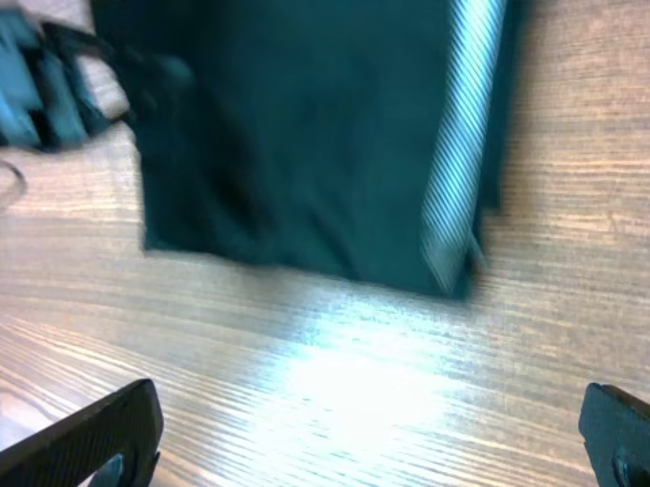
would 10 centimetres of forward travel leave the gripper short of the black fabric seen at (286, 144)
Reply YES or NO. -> YES
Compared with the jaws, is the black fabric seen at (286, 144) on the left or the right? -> Pretty sure it's left.
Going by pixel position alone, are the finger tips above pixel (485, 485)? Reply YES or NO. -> YES.
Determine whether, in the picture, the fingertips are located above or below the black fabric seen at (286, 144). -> The fingertips appear below the black fabric seen at (286, 144) in the picture.
